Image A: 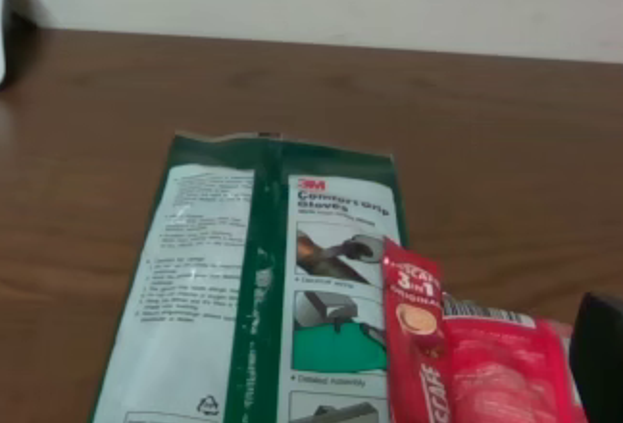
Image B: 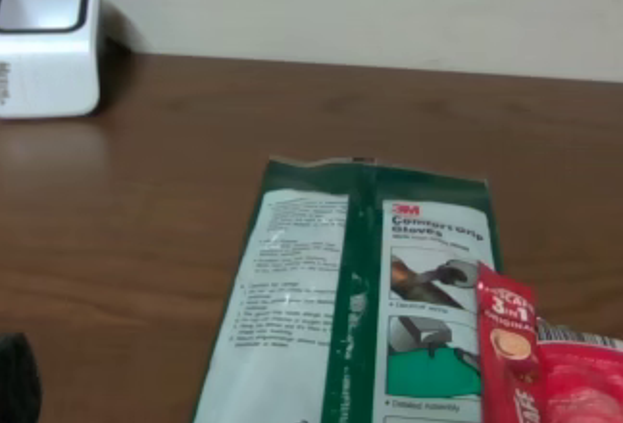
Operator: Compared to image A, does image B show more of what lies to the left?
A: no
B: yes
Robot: B
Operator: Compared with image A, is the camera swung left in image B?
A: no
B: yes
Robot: B
